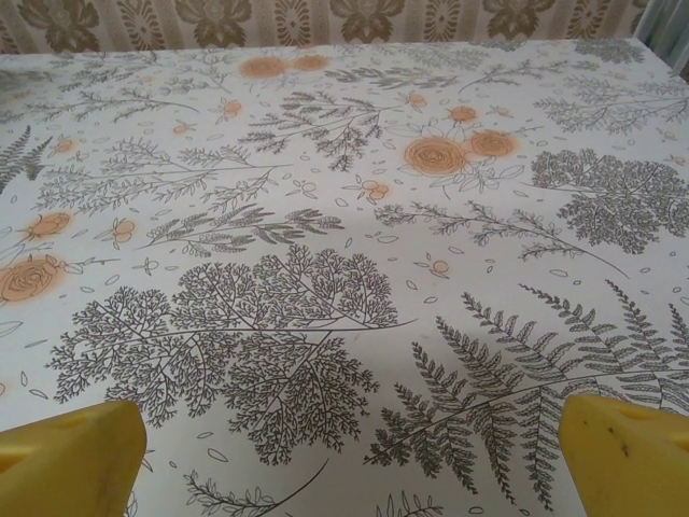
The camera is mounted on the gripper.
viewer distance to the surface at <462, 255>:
21.9 centimetres
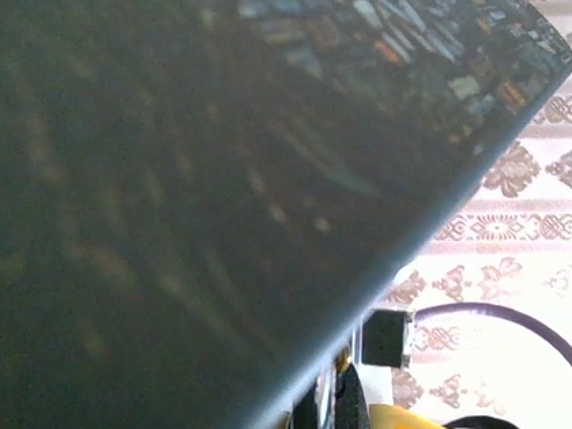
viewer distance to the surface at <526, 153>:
63.0 centimetres
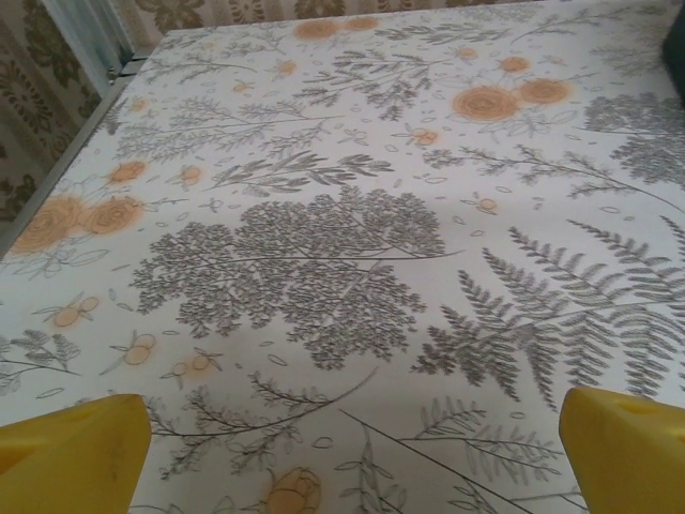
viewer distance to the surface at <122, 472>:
8.5 centimetres
